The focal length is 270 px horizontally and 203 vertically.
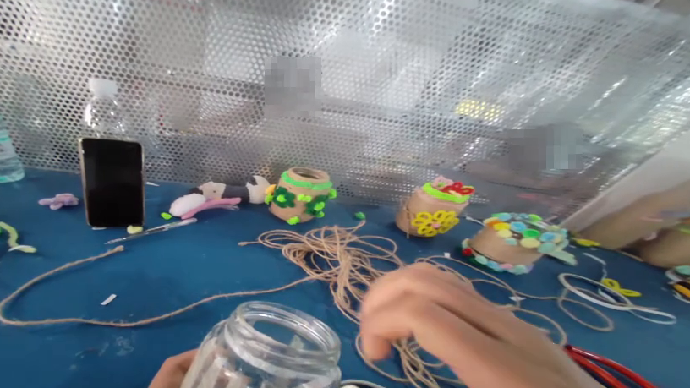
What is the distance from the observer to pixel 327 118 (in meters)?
1.55

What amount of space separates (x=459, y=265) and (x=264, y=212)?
1.185ft

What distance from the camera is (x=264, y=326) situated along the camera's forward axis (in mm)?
179

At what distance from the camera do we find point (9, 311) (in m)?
0.15

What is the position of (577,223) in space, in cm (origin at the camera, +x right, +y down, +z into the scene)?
(58.1, 11.6, 93.0)

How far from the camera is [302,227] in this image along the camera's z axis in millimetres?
508

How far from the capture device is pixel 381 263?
446mm

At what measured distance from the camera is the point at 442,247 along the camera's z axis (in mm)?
599

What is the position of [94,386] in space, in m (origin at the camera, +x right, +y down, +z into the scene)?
(-0.183, 0.194, 0.136)

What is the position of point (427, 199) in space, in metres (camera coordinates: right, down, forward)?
(0.143, 0.018, 0.575)

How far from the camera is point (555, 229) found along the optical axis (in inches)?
21.25

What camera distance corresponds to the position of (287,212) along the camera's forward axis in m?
0.47

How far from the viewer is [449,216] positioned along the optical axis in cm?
57.0
